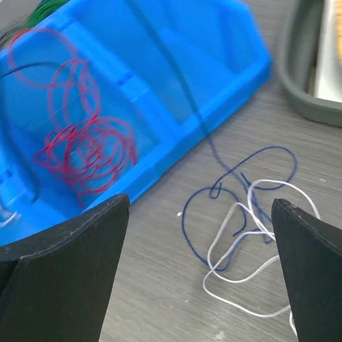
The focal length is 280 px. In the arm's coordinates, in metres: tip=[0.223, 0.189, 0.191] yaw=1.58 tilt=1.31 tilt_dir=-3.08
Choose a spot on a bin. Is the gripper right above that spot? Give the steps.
Bin: at (210, 43)
Going straight down, the gripper lands at: (234, 253)
Gap right in the picture: about -0.018 m
Gap up in the picture: about 0.288 m
Picture right, in the arm's axes = (cos(yaw), sin(yaw)) = (cos(1.58), sin(1.58)) = (-0.009, 1.000)
Picture up, in the arm's axes = (-sin(yaw), cos(yaw)) = (-1.000, -0.009)
Move = gap right * picture right + gap up * picture up = -0.018 * (-0.009, 1.000) + 0.288 * (-1.000, -0.009) = (-0.288, -0.021) m
New position = tip + move = (0.223, 0.189) + (-0.288, -0.021) = (-0.065, 0.168) m
Distance to move = sqrt((-0.288)^2 + (-0.021)^2) = 0.289 m
Lined up (within 0.02 m)? 0.289 >= 0.02, so no
